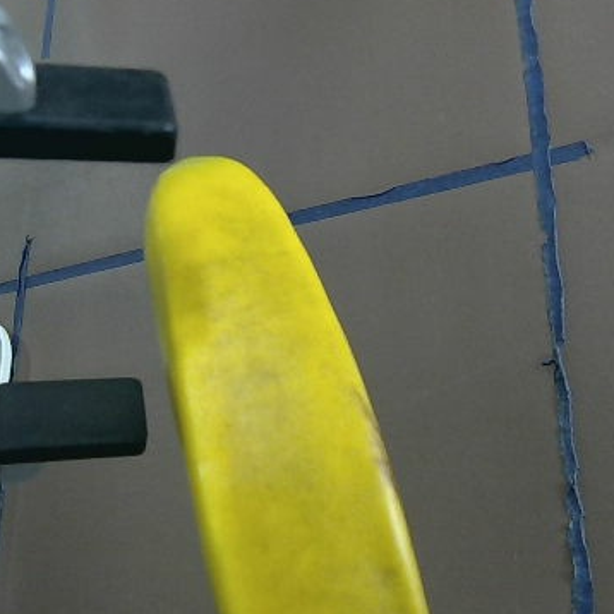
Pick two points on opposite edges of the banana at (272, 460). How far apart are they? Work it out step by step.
Real size ≈ 3.3 cm
Edge pixels: (191, 481), (379, 434)
Size in pixels = √((379 − 191)² + (481 − 434)²) = 194 px
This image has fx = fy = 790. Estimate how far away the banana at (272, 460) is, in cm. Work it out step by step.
Depth = focal length × real size ÷ size in pixels = 790 × 3.3 ÷ 194 = 13.4 cm
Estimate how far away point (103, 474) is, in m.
0.531
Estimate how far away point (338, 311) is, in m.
0.467
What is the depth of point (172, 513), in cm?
49.4
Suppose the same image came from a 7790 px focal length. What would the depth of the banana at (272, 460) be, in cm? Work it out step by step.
Depth = focal length × real size ÷ size in pixels = 7790 × 3.3 ÷ 194 = 132.5 cm
